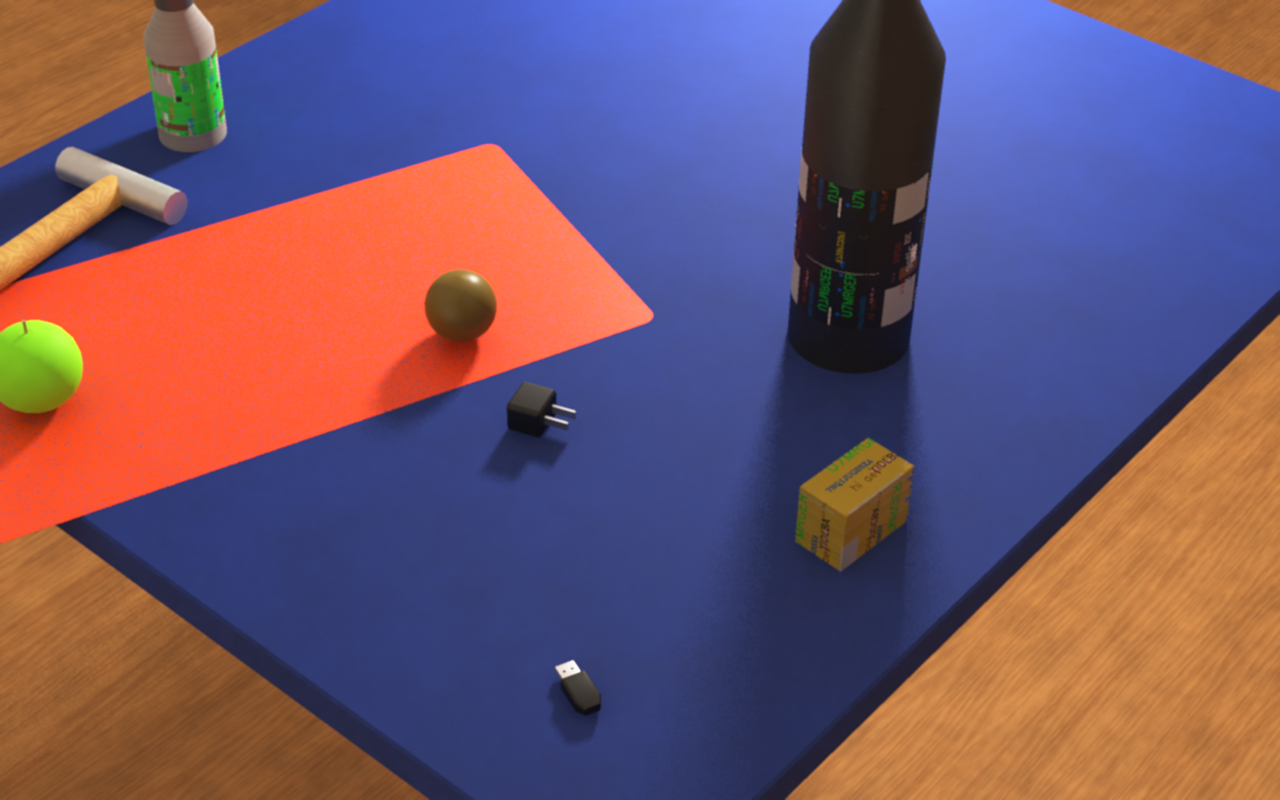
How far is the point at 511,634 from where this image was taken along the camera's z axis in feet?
4.177

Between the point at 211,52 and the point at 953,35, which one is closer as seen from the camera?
the point at 211,52

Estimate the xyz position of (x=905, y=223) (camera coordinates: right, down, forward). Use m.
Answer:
(0.177, -0.118, 1.395)

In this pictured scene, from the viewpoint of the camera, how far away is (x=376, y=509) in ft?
4.447

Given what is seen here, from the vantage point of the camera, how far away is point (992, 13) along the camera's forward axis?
1.855m

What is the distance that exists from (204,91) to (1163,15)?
98.51 inches

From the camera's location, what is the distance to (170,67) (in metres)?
1.617

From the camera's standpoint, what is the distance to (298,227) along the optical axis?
159.1 centimetres

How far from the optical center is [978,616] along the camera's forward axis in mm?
2603

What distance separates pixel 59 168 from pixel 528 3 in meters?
0.457

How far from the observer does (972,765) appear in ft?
7.942

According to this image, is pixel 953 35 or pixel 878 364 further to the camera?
pixel 953 35

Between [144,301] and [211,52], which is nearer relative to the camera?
[144,301]

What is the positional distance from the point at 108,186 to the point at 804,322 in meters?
0.543

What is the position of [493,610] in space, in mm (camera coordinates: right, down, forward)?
(-90, 130, 1288)

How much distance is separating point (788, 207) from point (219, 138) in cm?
45.9

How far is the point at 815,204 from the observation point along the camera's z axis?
1.396 m
